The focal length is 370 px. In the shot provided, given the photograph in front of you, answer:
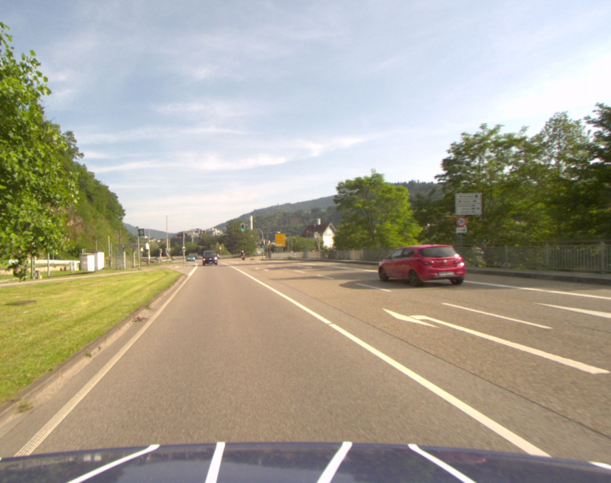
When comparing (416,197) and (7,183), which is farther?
(416,197)

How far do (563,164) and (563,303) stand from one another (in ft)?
64.9

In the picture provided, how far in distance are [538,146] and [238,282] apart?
2239 cm

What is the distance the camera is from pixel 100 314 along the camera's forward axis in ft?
30.4

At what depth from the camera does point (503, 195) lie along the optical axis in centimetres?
3175

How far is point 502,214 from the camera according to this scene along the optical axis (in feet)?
94.1

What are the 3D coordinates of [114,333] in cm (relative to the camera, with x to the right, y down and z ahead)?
(-397, 190, 698)

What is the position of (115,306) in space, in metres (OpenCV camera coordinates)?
(-6.06, 2.07, 10.81)

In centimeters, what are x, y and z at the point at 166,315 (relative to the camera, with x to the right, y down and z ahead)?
(-387, 205, 966)

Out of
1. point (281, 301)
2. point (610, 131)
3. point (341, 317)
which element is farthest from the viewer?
point (610, 131)

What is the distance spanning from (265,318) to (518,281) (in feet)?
37.2

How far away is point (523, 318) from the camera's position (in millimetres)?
9015

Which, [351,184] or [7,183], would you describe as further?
[351,184]

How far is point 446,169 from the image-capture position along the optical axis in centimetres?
3508

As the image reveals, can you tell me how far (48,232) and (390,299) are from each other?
982 centimetres

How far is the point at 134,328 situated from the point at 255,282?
456 inches

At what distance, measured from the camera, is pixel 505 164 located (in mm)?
32533

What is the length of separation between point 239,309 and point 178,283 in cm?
1054

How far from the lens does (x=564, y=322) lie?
8.72 meters

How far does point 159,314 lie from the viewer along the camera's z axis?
9.79m

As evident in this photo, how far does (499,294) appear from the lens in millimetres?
12957

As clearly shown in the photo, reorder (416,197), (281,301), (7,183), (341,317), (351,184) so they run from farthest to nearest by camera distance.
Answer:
(351,184) → (416,197) → (281,301) → (341,317) → (7,183)

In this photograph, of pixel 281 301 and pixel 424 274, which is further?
pixel 424 274
